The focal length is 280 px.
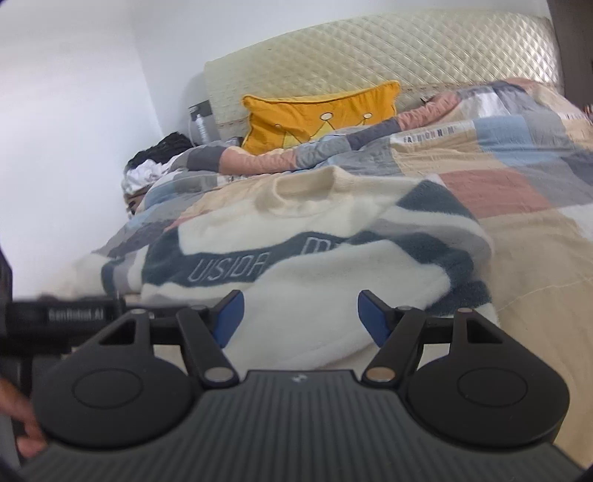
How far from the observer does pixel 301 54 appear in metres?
1.019

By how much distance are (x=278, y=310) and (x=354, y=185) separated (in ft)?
1.044

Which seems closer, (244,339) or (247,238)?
(244,339)

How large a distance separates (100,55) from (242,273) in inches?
60.49

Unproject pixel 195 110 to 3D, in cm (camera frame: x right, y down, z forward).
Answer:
(-59.9, -66.4, 134.4)

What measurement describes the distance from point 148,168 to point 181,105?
48.9cm

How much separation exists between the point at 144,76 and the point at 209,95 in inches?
22.78

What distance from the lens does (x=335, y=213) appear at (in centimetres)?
44.8

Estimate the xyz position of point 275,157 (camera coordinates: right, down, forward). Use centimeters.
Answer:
(-8.0, -21.5, 79.3)

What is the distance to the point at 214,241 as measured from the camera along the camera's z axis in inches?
19.16

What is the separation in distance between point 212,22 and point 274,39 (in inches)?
16.80

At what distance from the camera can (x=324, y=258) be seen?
292 mm

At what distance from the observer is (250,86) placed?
114.0 centimetres

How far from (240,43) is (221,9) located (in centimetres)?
25.6

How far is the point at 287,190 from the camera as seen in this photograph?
0.550 m

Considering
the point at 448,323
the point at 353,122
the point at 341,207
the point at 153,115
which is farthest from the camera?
the point at 153,115

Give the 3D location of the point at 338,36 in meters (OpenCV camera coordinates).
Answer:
(0.153, -0.812, 0.943)

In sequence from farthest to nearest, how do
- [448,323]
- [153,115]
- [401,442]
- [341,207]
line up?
[153,115] > [341,207] > [448,323] > [401,442]

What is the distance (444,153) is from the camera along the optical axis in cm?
59.3

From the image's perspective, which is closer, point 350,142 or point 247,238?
point 247,238

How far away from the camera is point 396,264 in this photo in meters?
0.260
